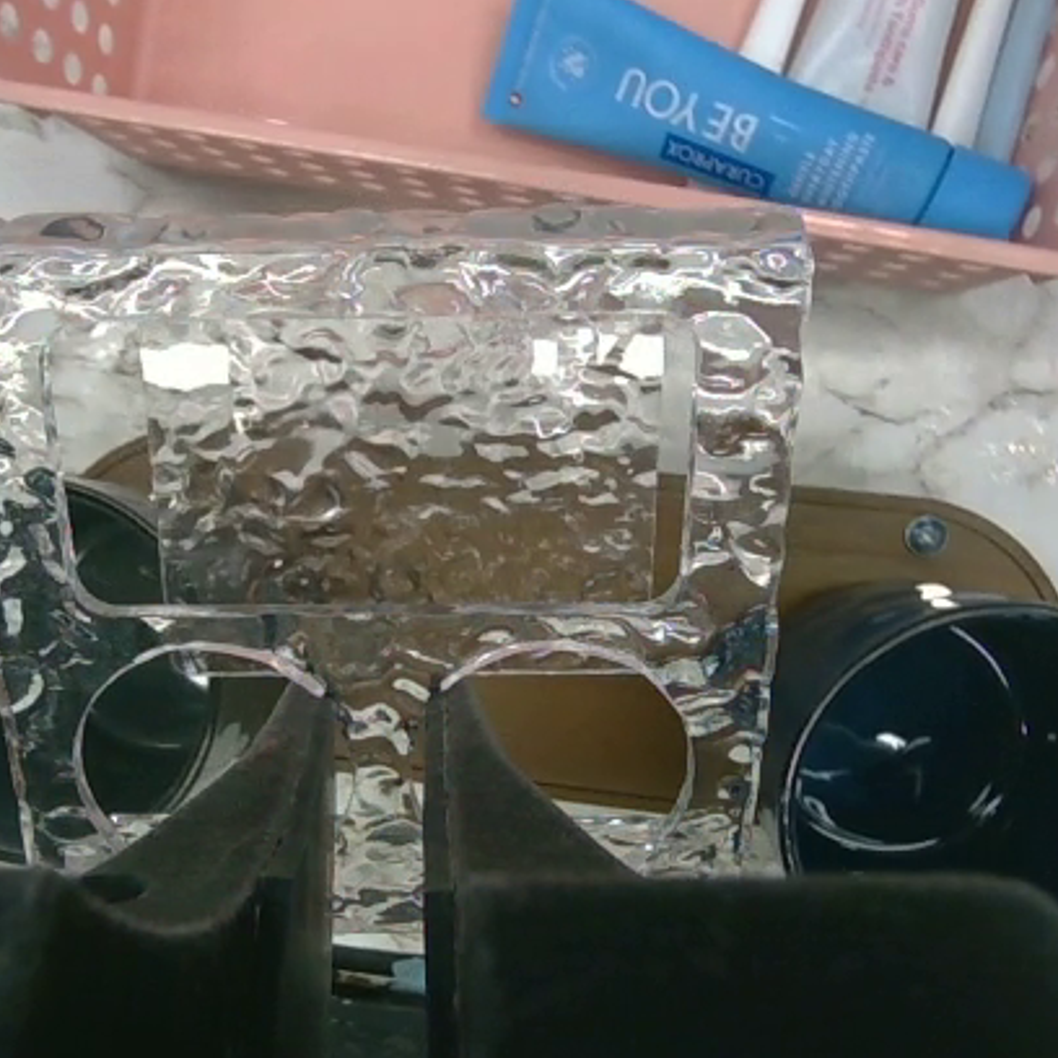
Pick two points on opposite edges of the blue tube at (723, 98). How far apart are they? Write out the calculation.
Actual size ≈ 14.7 cm
Edge pixels: (507, 36), (1027, 187)
Apparent size = √((1027 − 507)² + (187 − 36)²) = 541 px
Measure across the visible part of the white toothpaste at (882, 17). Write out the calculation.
Actual size ≈ 3.6 cm
Edge pixels: (820, 1), (948, 34)
Apparent size = √((948 − 820)² + (34 − 1)²) = 132 px
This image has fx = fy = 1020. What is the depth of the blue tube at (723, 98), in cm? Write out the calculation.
Distance = focal length × actual size / apparent size = 1020 × 14.7 / 541 = 27.7 cm
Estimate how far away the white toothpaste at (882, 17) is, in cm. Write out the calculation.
Distance = focal length × actual size / apparent size = 1020 × 3.6 / 132 = 27.8 cm
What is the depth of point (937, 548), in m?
0.285
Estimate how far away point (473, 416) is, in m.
0.122
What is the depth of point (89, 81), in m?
0.302
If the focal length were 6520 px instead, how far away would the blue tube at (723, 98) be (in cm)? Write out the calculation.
Distance = focal length × actual size / apparent size = 6520 × 14.7 / 541 = 177.2 cm
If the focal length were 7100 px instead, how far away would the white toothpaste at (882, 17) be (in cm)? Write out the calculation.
Distance = focal length × actual size / apparent size = 7100 × 3.6 / 132 = 193.6 cm
